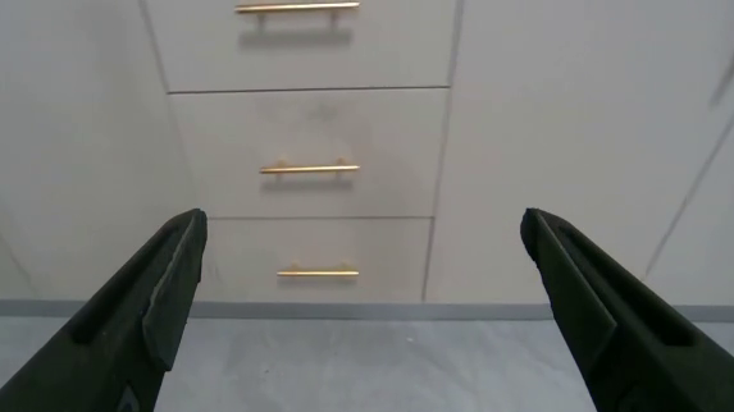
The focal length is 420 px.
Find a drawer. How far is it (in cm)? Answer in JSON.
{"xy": [379, 45], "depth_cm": 54.2}
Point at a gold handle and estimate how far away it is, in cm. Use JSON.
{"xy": [293, 270], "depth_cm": 78.7}
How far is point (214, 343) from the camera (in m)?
0.904
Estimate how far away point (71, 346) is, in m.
0.085
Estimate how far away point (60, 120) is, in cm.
63.2
